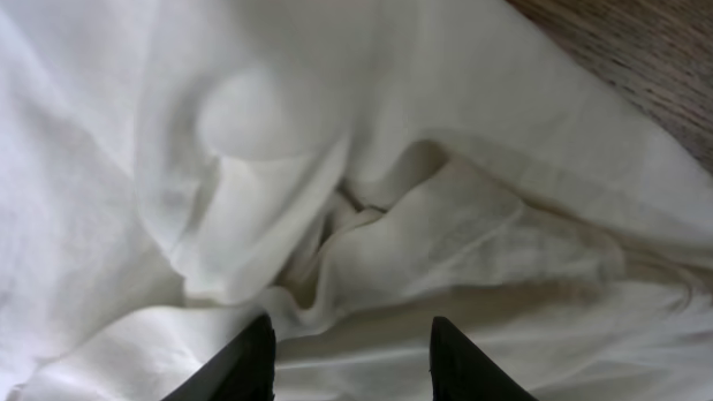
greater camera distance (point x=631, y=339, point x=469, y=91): point x=631, y=339
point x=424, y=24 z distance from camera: 75 mm
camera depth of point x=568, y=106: 89 mm
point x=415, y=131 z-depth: 85 mm
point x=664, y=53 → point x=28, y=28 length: 137 mm
